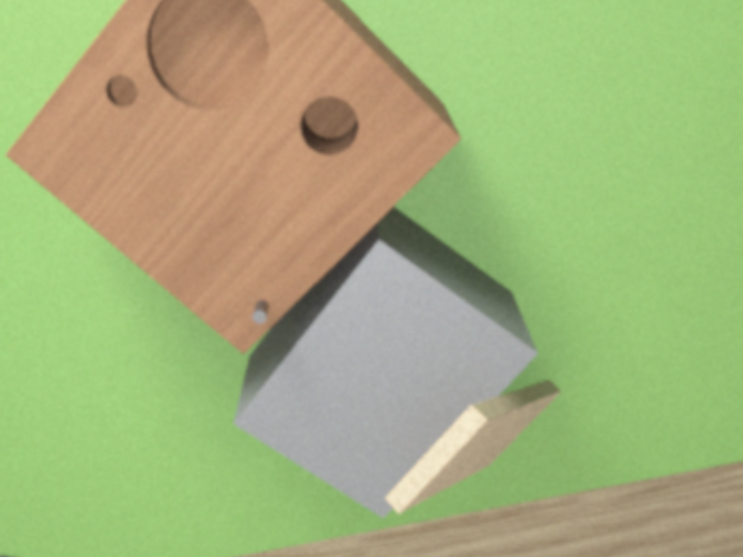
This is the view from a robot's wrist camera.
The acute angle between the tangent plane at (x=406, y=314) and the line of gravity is 90 degrees.
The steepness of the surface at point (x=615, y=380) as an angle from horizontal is 0 degrees.
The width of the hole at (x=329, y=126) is 1 inch.
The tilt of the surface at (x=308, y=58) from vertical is 90 degrees.
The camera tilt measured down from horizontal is 69 degrees.
